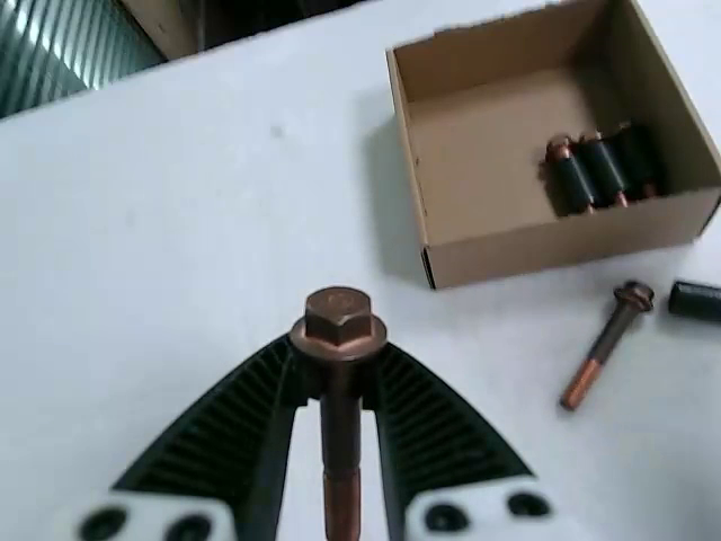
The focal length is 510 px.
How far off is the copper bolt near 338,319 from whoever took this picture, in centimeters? Around 11.2 centimeters
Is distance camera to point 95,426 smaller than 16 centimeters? No
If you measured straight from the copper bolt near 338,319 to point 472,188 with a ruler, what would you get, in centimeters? Around 24.8 centimeters
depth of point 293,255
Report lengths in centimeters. Around 35.3 centimeters
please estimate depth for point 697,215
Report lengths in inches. Around 10.4 inches
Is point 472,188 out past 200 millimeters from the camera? Yes
